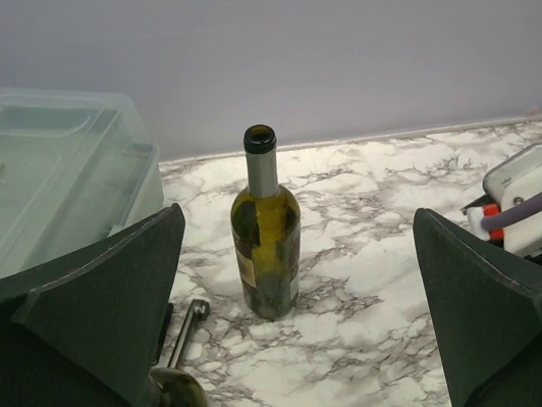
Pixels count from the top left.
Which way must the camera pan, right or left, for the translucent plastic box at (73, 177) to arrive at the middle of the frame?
left
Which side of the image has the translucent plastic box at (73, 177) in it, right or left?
left
